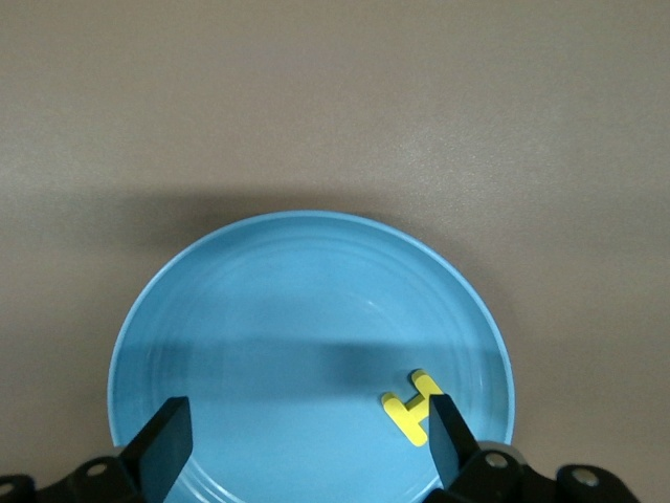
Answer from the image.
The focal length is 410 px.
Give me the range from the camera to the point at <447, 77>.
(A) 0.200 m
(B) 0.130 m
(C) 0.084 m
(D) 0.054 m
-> A
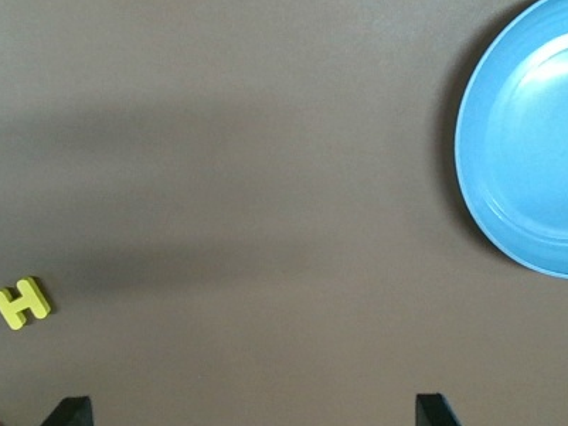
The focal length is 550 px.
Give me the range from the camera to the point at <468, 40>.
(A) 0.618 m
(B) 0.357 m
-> B
